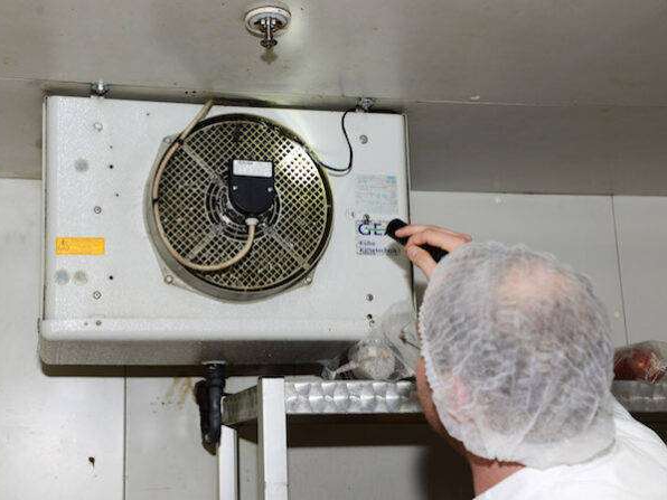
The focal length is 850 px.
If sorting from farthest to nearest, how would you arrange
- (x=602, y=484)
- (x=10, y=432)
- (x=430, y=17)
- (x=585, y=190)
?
(x=585, y=190)
(x=10, y=432)
(x=430, y=17)
(x=602, y=484)

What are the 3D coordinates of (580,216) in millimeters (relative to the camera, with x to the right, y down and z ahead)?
(598, -81, 2055)

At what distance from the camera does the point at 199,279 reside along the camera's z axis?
4.26 ft

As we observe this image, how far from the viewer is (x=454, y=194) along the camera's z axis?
2008 mm

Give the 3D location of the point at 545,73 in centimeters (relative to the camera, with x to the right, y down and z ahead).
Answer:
(35, -29, 141)

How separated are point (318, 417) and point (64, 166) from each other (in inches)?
26.9

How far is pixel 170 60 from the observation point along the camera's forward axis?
4.31 ft

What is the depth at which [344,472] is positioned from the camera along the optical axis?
1.82 metres

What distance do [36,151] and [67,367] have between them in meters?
0.44

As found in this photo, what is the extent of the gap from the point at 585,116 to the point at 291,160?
0.59 meters

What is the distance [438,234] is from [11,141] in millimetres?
855

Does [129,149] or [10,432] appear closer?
[129,149]

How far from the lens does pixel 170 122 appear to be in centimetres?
138

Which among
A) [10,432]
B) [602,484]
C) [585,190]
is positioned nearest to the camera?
[602,484]

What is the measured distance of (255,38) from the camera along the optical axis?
1.26 meters

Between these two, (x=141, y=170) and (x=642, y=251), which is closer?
(x=141, y=170)

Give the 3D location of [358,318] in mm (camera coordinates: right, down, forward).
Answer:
(41, 112, 1391)

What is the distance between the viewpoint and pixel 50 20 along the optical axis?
119cm

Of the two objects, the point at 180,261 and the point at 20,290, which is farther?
the point at 20,290

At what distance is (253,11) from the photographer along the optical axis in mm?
1175

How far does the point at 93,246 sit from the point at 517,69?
739 mm

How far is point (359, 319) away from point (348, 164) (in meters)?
0.26

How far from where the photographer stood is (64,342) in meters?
1.30
